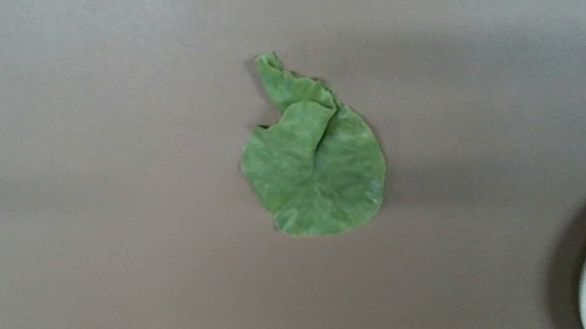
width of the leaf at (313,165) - 10.3 centimeters.
